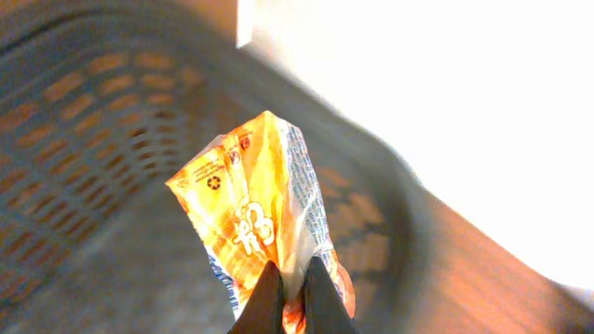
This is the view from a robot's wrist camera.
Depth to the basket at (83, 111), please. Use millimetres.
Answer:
257 millimetres
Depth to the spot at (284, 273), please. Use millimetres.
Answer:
81 millimetres
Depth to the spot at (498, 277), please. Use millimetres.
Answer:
517 millimetres
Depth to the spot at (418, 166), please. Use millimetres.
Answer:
541 millimetres
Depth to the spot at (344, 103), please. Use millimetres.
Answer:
540 millimetres
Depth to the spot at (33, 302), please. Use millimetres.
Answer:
323 millimetres
